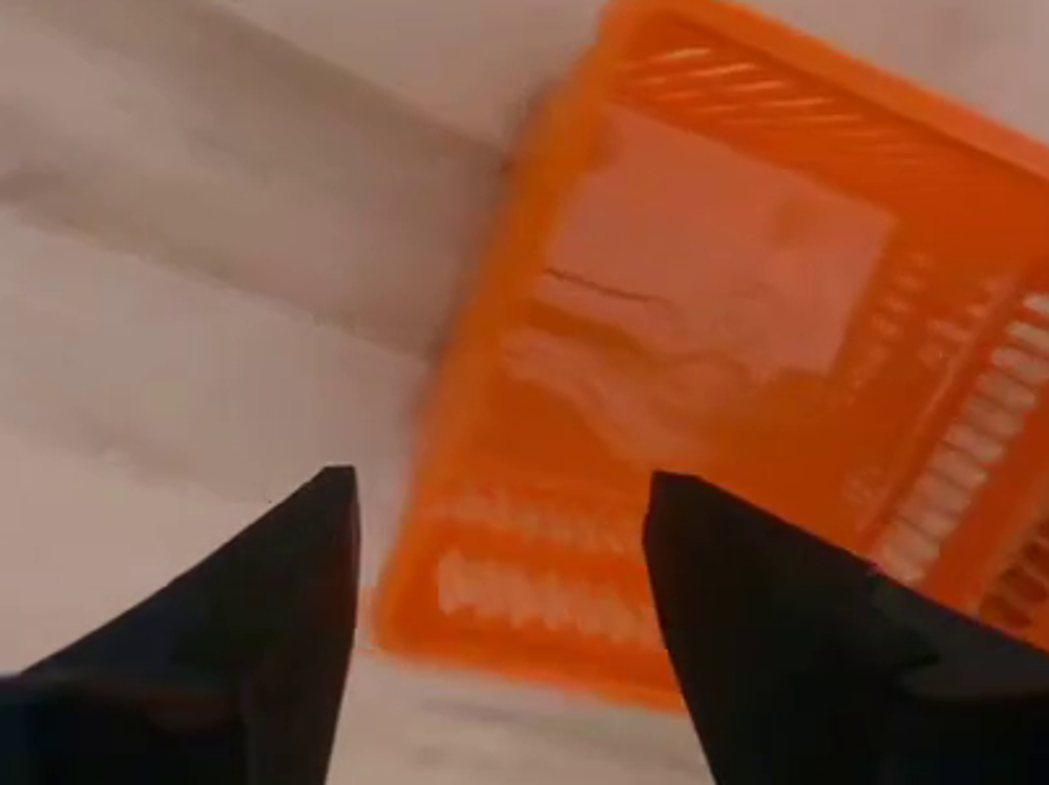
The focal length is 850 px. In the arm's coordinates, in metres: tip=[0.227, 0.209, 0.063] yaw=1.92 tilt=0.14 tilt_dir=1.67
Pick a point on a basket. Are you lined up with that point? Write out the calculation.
Basket: pixel (831, 303)
Going straight down, the gripper lands at: (476, 397)
Error right in the image ~ 0.095 m
Error up in the image ~ -0.006 m, after correcting for the viewing angle (in raw pixels, the point is above the landing spot)
Image right, in the arm's axes = (cos(yaw), sin(yaw)) = (cos(1.92), sin(1.92)) = (-0.342, 0.940)
Image up, in the arm's axes = (-sin(yaw), cos(yaw)) = (-0.940, -0.342)
Move = error right * image right + error up * image up = 0.095 * (-0.342, 0.940) + (-0.006) * (-0.940, -0.342) = (-0.027, 0.091) m
Goal = tip + move = (0.227, 0.209) + (-0.027, 0.091) = (0.200, 0.300) m
Distance to move = sqrt((-0.027)**2 + 0.091**2) = 0.095 m
Lined up (within 0.02 m)? 0.095 >= 0.02, so no
